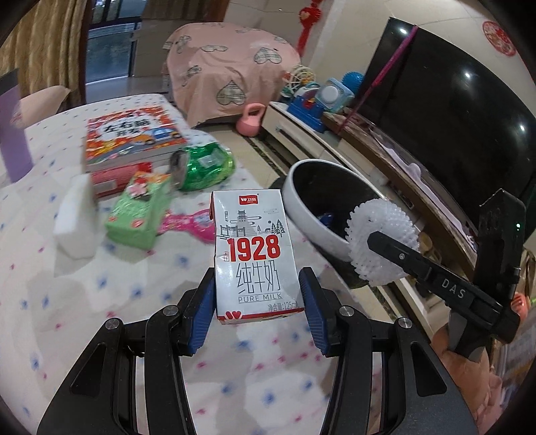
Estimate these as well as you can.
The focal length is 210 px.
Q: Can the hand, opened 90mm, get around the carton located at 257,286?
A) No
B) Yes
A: B
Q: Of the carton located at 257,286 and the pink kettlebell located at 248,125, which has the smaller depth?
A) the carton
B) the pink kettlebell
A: A
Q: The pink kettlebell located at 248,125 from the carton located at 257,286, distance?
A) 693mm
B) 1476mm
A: B
